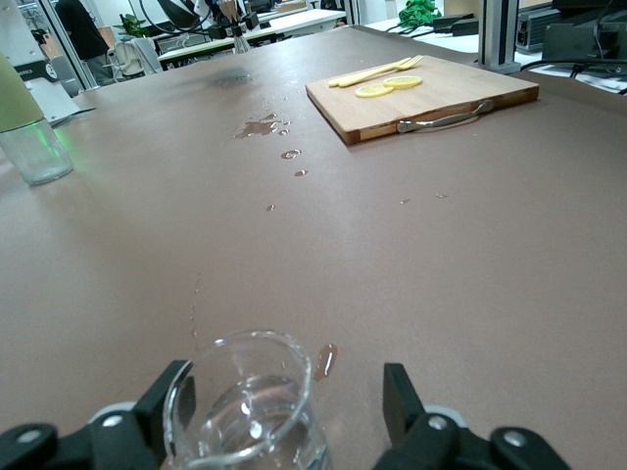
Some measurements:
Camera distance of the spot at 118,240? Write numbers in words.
Three hundred sixty millimetres
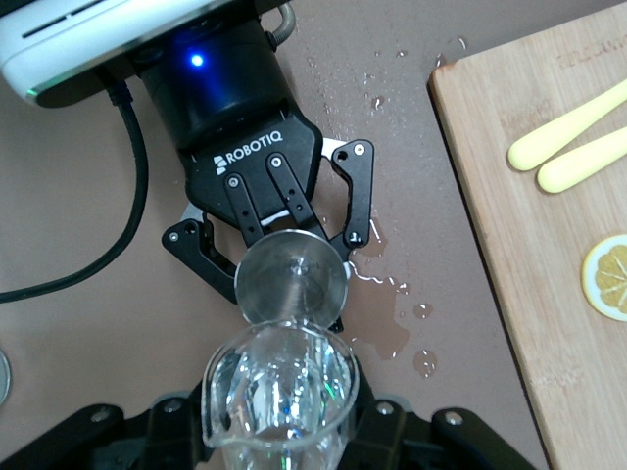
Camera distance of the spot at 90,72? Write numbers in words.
One hundred twenty-one millimetres
